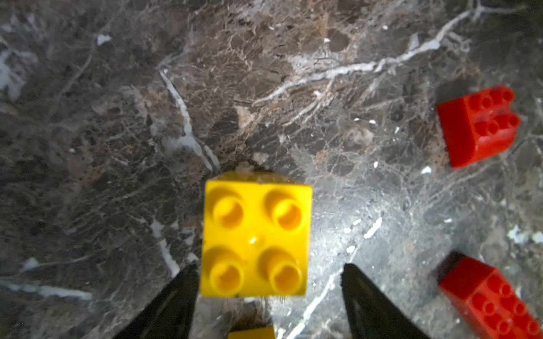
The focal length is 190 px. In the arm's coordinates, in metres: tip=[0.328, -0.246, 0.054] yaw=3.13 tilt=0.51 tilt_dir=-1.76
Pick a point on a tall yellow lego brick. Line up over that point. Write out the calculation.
Tall yellow lego brick: pixel (257, 208)
Spot straight below the gripper: (261, 244)
Gap right in the picture ~ -0.006 m
Gap up in the picture ~ 0.037 m
Picture right, in the arm's axes = (cos(yaw), sin(yaw)) = (cos(3.13), sin(3.13)) = (-1.000, 0.012)
Picture up, in the arm's axes = (-sin(yaw), cos(yaw)) = (-0.012, -1.000)
Move = gap right * picture right + gap up * picture up = -0.006 * (-1.000, 0.012) + 0.037 * (-0.012, -1.000) = (0.006, -0.037) m
Goal = tip + move = (0.328, -0.246) + (0.006, -0.037) = (0.334, -0.283) m
Length of the move = sqrt(0.006**2 + (-0.037)**2) = 0.037 m
Lined up already (within 0.02 m)? 0.037 >= 0.02, so no
